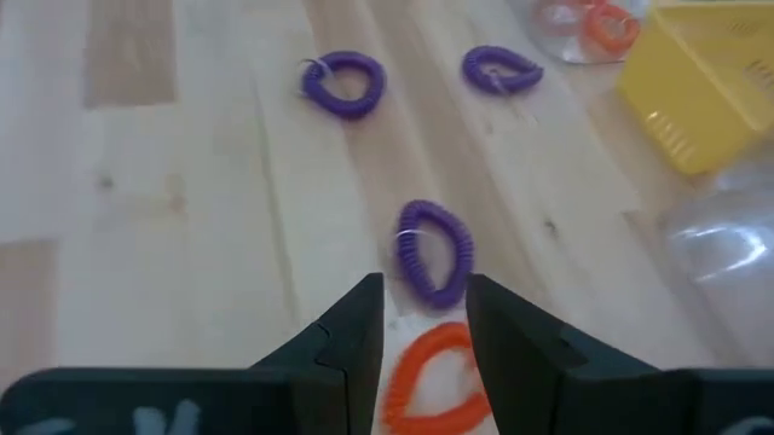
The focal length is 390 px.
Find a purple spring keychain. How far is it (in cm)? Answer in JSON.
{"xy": [420, 210], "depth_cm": 20.1}
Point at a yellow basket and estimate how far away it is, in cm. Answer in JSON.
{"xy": [697, 76], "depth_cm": 22.8}
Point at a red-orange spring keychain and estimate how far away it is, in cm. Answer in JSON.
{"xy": [448, 337], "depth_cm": 17.4}
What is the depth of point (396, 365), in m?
0.166
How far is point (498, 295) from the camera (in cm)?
8.9
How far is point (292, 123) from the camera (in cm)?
22.1
